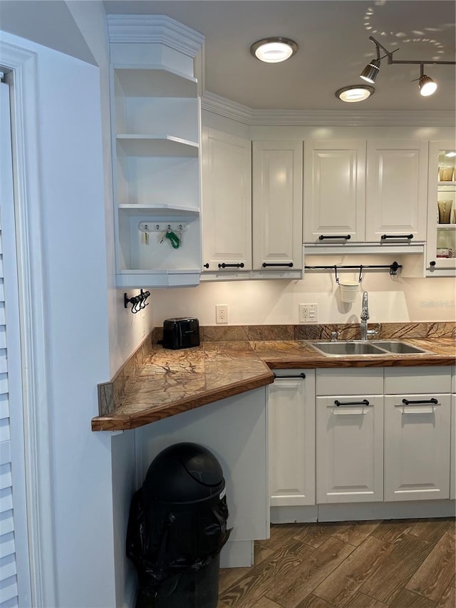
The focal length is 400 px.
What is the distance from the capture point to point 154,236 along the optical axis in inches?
68.8

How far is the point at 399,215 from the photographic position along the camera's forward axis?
8.13 feet

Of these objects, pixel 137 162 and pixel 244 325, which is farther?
pixel 244 325

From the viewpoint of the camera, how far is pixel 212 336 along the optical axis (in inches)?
108

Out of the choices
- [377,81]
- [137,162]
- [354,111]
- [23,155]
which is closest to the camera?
[23,155]

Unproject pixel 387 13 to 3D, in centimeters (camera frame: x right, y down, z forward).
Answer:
(60, -110, 149)

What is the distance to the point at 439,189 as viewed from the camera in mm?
2535

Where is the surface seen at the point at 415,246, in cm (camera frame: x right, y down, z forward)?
(119, -36, 250)

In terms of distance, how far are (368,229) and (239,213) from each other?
32.5 inches

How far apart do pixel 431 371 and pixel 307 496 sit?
3.30 feet

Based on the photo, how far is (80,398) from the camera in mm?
1345

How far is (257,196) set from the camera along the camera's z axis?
2398mm

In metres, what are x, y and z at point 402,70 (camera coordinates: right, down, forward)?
(0.84, -1.13, 1.91)

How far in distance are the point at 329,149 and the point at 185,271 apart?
4.60 feet

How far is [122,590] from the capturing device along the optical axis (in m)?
1.51

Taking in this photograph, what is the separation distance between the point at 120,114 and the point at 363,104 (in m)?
1.50

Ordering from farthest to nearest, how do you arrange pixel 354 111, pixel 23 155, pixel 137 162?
pixel 354 111
pixel 137 162
pixel 23 155

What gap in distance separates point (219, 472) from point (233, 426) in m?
0.26

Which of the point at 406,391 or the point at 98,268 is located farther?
the point at 406,391

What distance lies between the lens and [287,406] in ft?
7.31

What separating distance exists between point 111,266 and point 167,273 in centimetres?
22

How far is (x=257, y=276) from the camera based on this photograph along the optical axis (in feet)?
8.05

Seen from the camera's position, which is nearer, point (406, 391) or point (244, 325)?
point (406, 391)
